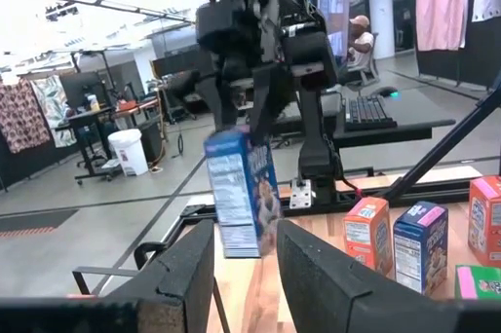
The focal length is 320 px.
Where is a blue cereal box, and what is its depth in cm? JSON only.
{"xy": [421, 227], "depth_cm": 42.0}
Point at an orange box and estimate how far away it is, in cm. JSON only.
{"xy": [497, 201], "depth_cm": 43.9}
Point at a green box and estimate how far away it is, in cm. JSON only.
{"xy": [481, 281], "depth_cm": 31.1}
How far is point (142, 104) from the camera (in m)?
5.291
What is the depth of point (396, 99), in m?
1.337
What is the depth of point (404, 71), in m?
5.346
